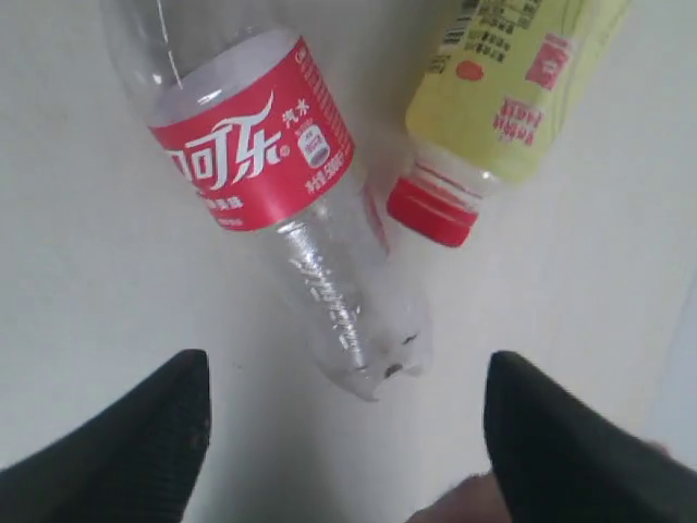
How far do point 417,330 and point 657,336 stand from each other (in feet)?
0.791

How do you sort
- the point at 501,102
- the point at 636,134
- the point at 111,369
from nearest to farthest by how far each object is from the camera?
1. the point at 501,102
2. the point at 111,369
3. the point at 636,134

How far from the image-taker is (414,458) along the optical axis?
36.4 cm

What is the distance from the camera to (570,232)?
348 millimetres

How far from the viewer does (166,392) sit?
0.310ft

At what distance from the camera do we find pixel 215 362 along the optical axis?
0.268 m

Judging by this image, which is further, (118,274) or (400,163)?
(400,163)

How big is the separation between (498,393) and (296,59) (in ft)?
0.387

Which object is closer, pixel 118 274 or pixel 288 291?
pixel 118 274

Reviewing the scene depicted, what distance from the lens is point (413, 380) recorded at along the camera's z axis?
336 millimetres

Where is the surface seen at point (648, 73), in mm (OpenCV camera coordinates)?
(181, -100, 326)

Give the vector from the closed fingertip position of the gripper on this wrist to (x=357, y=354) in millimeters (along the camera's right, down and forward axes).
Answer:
(5, 32, 187)

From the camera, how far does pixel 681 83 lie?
1.120 feet

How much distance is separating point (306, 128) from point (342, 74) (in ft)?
0.263

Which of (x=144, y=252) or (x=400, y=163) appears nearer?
(x=144, y=252)

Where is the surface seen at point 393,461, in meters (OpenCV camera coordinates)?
(0.031, 0.146, 0.356)

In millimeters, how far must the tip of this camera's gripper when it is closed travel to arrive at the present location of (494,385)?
30

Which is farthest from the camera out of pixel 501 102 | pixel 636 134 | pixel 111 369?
pixel 636 134

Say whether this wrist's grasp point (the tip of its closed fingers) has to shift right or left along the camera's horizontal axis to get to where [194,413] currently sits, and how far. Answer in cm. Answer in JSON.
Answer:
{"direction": "left", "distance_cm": 3.2}

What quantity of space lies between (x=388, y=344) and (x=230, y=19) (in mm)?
193

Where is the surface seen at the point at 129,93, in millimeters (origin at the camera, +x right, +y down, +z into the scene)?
(-85, -57, 210)

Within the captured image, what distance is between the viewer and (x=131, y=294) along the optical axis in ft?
0.776

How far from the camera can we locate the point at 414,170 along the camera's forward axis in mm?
235

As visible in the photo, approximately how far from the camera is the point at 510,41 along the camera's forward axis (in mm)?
209

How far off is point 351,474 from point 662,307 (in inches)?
10.91

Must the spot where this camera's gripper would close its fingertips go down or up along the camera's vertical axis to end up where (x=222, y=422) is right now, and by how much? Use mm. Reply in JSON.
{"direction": "down", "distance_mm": 62}

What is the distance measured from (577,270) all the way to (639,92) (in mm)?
118
